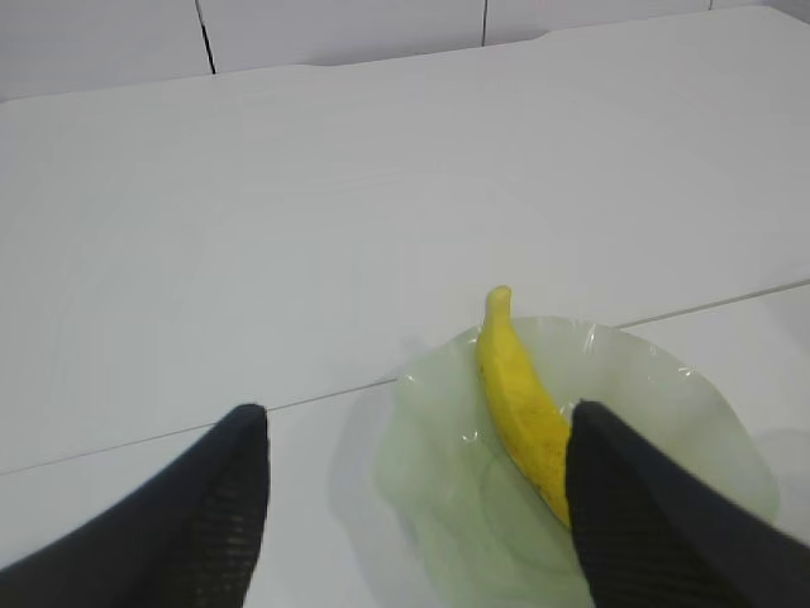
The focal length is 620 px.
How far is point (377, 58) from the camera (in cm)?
93.3
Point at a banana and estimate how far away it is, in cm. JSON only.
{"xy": [525, 411], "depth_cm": 39.6}
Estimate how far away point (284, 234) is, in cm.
60.7
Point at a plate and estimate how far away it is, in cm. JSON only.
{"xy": [684, 419], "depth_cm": 39.2}
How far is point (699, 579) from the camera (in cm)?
6.9
